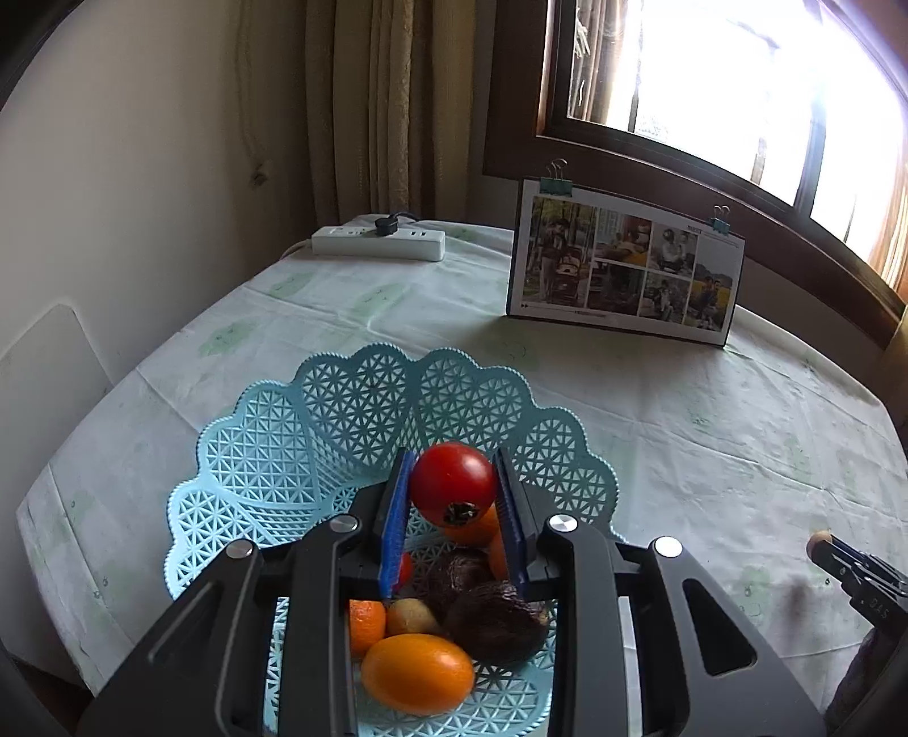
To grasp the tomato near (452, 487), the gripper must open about 0.026 meters.
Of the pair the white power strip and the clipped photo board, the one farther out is the white power strip.
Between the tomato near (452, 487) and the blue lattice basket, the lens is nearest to the tomato.
